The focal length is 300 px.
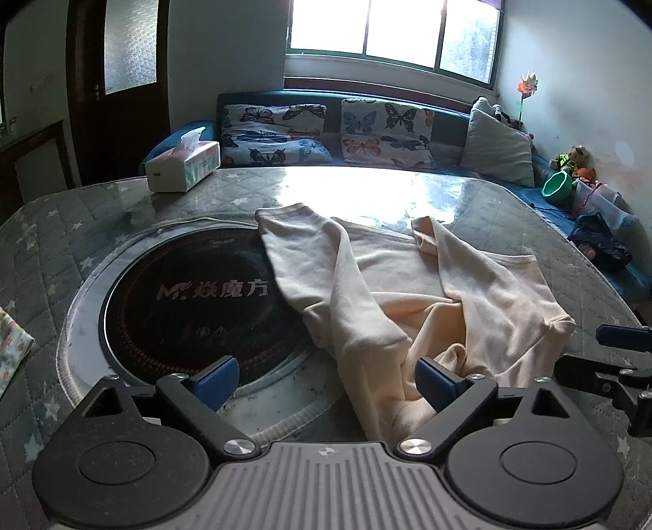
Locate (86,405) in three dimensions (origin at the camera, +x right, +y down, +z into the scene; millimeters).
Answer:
(-75, 37, 66)

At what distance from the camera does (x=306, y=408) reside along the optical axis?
0.643 ft

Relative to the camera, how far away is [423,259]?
0.330 metres

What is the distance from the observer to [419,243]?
13.68 inches

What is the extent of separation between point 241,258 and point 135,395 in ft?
0.836

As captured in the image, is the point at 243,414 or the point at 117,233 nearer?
the point at 243,414

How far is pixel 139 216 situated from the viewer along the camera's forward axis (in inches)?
14.78

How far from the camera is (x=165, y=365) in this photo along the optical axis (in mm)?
209

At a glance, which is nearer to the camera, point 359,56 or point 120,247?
point 120,247

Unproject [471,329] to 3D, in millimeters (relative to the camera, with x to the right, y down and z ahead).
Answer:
(104, 31, 202)

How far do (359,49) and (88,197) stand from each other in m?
2.615

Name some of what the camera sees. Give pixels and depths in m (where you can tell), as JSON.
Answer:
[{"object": "cream garment", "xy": [407, 285]}, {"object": "shirt", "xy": [428, 294]}, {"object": "sofa", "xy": [448, 122], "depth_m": 1.732}, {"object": "quilted table", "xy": [61, 228]}, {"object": "round black cooktop", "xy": [195, 294], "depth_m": 0.273}]

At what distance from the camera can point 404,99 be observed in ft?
6.658

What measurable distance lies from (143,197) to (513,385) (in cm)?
55.2

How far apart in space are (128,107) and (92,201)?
6.311 feet

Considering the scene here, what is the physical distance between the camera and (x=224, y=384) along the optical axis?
0.405 feet

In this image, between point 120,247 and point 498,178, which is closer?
point 120,247

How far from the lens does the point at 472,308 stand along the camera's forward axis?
0.729ft
